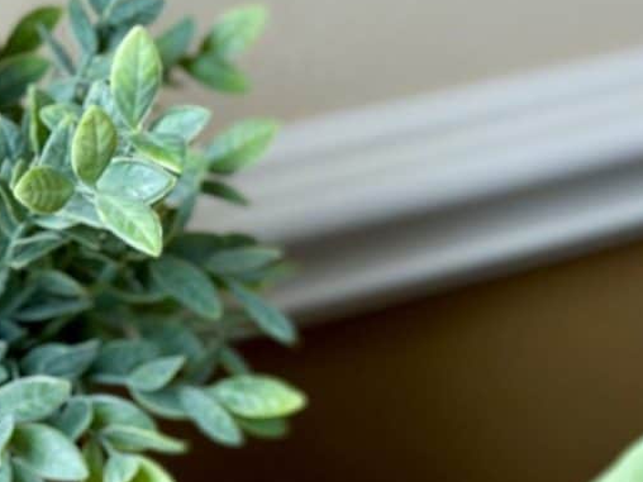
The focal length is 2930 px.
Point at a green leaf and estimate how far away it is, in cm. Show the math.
Pixel: (136, 75)
Endpoints: (132, 125), (139, 25)
Size in the image = sqrt((139 - 132)^2 + (125 - 25)^2) = 100 px
Real size ≈ 3.1 cm
Depth = focal length * real size / size in the image = 2930 * 3.1 / 100 = 90.8 cm
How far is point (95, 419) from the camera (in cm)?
101.4
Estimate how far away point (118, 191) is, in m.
0.90
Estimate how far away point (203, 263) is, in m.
1.05
